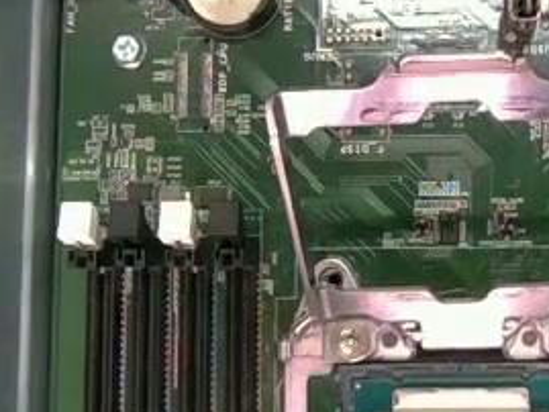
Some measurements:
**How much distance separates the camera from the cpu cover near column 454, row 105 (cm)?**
17.7 centimeters

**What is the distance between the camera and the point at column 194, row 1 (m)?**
0.184 meters

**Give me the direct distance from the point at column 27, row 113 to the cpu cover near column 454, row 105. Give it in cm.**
9.3 centimeters

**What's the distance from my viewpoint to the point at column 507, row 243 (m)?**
0.172 meters

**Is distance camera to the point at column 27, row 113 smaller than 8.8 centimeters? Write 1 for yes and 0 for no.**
0

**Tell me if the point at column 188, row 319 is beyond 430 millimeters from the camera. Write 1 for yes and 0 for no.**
0

